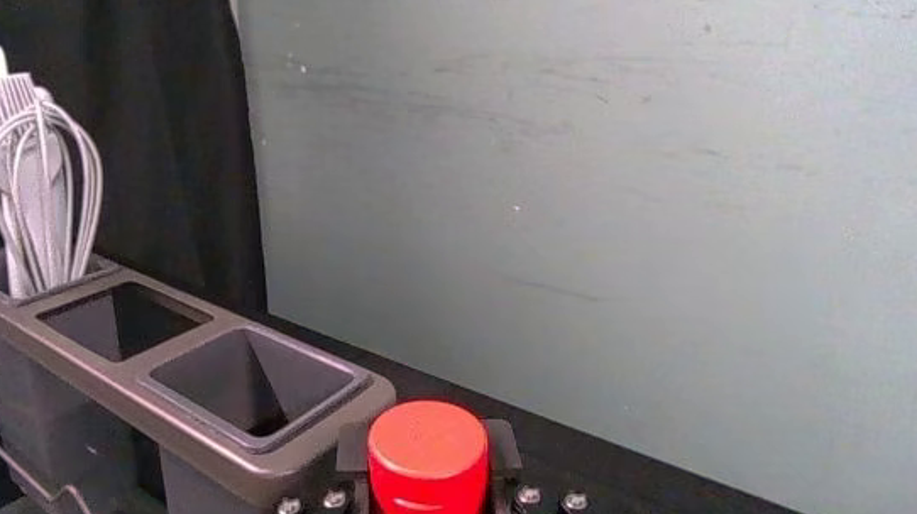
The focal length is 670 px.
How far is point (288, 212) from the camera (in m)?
0.995
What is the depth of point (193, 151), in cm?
96.3
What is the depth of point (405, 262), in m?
0.886
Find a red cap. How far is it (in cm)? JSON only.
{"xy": [427, 464], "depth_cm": 13.7}
